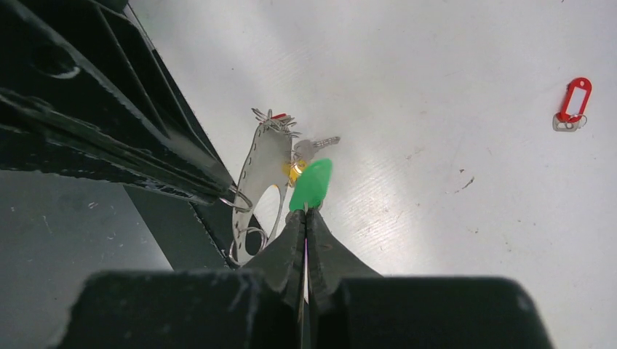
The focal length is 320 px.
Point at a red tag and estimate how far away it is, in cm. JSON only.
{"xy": [570, 113], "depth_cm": 32.1}
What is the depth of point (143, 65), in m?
0.128
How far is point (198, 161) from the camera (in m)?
0.120
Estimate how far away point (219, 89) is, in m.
0.364
